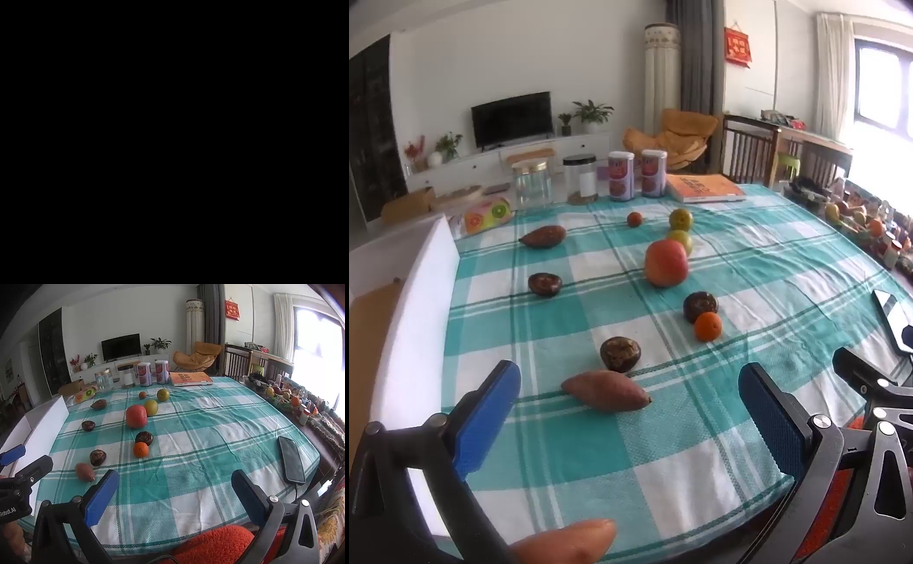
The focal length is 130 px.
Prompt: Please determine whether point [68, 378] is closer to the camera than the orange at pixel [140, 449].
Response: no

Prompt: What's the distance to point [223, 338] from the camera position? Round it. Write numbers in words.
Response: one hundred ninety-two centimetres

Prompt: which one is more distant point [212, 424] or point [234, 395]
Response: point [234, 395]

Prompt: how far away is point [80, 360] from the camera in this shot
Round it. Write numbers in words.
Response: two hundred fifteen centimetres

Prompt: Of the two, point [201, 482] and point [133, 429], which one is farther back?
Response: point [133, 429]

